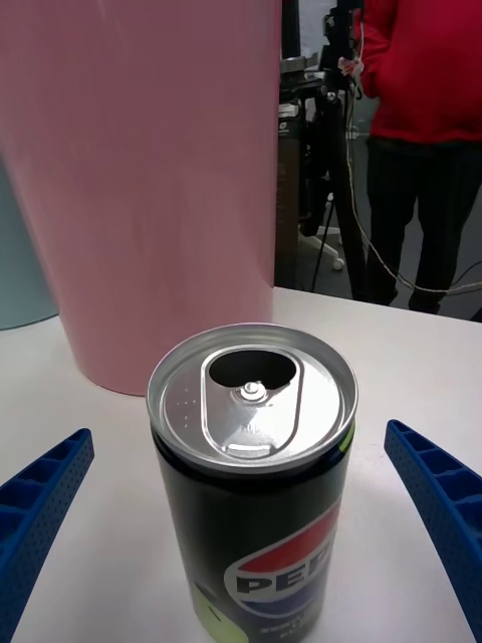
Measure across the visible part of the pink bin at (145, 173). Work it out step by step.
True size ≈ 13.3 cm
Opposite edges: (19, 196), (274, 196)
Apparent size = 274 − 19 = 255 px
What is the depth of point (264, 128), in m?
0.193
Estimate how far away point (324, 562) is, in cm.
11.4
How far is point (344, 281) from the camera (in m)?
2.134
